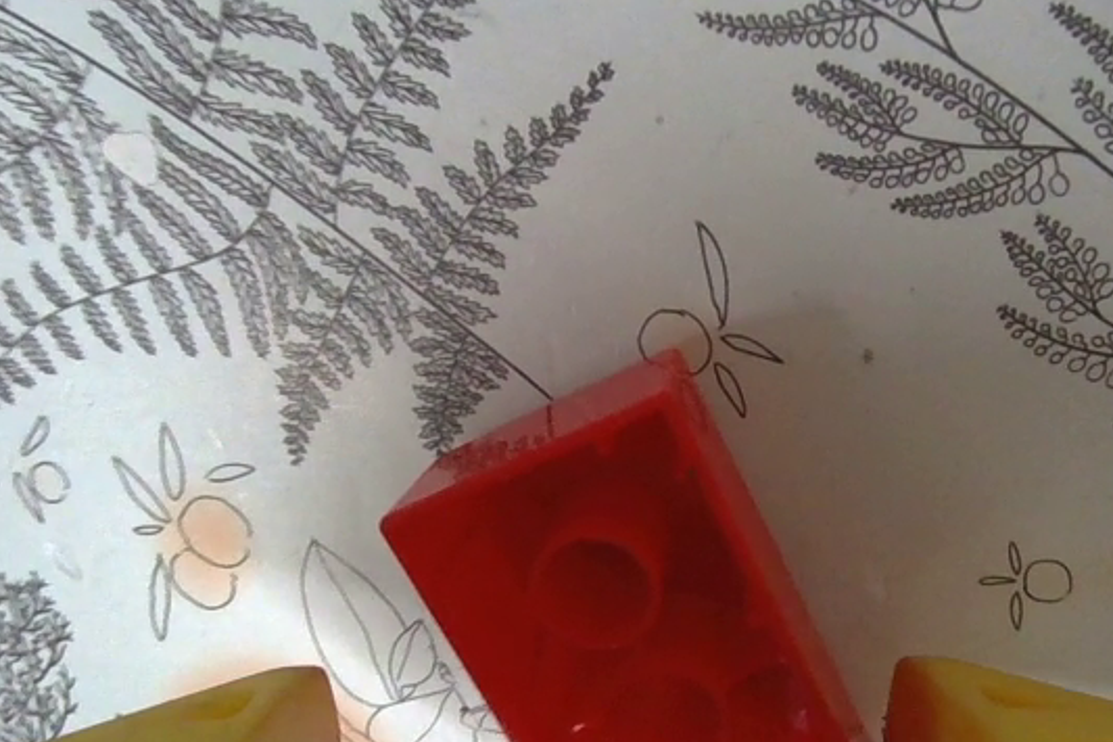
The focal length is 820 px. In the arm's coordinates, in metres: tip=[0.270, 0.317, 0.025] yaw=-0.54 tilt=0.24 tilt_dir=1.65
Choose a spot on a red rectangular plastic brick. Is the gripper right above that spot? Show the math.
Red rectangular plastic brick: at (619, 580)
Going straight down, the gripper lands at: (613, 701)
Gap right in the image ≈ 0.002 m
Gap up in the image ≈ 0.021 m
Image right, in the arm's axes = (cos(yaw), sin(yaw)) = (cos(-0.54), sin(-0.54)) = (0.858, -0.514)
Image up, in the arm's axes = (-sin(yaw), cos(yaw)) = (0.514, 0.858)
Move = gap right × image right + gap up × image up = 0.002 × (0.858, -0.514) + 0.021 × (0.514, 0.858) = (0.013, 0.017) m
New position = tip + move = (0.270, 0.317) + (0.013, 0.017) = (0.283, 0.334) m
Distance to move = √(0.013² + 0.017²) = 0.021 m
Lined up (within 0.02 m)? 0.021 ≥ 0.02, so no
